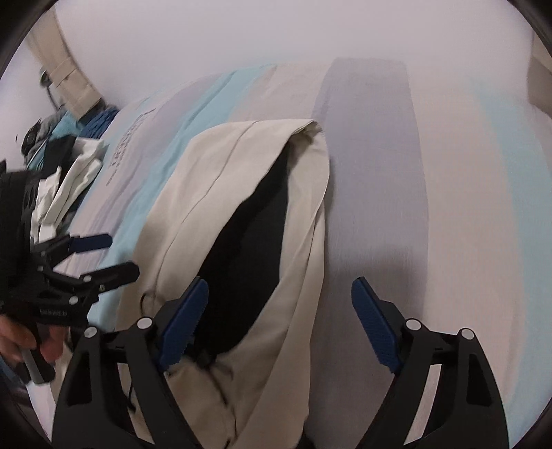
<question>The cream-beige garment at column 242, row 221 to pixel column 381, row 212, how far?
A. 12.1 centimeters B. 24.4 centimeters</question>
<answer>A.</answer>
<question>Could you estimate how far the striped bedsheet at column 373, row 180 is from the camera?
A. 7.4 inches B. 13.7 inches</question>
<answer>A.</answer>
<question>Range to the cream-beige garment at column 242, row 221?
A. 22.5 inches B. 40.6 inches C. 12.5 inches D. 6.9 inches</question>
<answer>D.</answer>
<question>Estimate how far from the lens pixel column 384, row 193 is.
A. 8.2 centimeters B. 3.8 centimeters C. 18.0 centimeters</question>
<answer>C.</answer>
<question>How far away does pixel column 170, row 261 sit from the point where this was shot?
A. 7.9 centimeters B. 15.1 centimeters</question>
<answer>B.</answer>
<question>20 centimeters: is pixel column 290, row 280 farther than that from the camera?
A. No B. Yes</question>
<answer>A.</answer>
